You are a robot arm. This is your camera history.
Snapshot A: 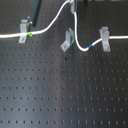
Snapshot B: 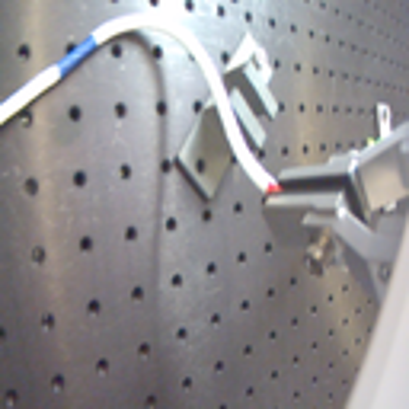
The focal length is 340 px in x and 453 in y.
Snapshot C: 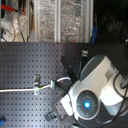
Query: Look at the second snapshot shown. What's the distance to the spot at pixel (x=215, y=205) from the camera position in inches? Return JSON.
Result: {"estimate_in": 8}
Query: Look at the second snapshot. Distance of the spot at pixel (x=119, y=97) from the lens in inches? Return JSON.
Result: {"estimate_in": 7}
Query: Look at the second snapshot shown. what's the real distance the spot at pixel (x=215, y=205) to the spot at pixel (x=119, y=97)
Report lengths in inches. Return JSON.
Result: {"estimate_in": 3}
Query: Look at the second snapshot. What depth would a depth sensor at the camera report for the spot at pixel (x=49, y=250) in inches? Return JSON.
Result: {"estimate_in": 6}
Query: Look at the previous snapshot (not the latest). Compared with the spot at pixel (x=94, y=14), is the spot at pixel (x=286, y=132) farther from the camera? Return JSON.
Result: {"estimate": true}
